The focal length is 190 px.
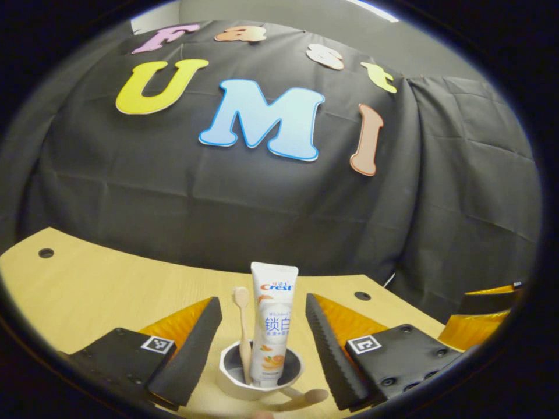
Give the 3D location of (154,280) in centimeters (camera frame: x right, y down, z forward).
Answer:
(-30.6, 19.8, 35.4)

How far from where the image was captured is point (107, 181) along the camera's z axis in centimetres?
44.3

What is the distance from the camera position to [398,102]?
78.6 centimetres

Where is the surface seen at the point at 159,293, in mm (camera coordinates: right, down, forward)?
(-265, 212, 313)

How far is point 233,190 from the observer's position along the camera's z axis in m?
0.59

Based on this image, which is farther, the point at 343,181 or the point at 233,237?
the point at 343,181

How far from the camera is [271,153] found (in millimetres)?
610

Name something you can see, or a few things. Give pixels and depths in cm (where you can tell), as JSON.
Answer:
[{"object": "toothpaste", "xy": [272, 326], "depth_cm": 10.7}, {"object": "desktop", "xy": [96, 291]}, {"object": "cup", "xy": [239, 386]}]

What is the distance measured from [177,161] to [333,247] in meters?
0.69

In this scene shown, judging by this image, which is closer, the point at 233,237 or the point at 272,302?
the point at 272,302

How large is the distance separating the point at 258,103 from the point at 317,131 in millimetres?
249

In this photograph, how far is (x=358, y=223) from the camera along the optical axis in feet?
2.47

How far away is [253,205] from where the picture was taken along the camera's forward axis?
2.006 ft

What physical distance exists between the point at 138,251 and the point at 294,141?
0.71 metres

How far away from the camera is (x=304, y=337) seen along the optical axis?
0.29 m

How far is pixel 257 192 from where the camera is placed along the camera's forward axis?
612 millimetres

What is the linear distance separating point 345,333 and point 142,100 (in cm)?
86.4
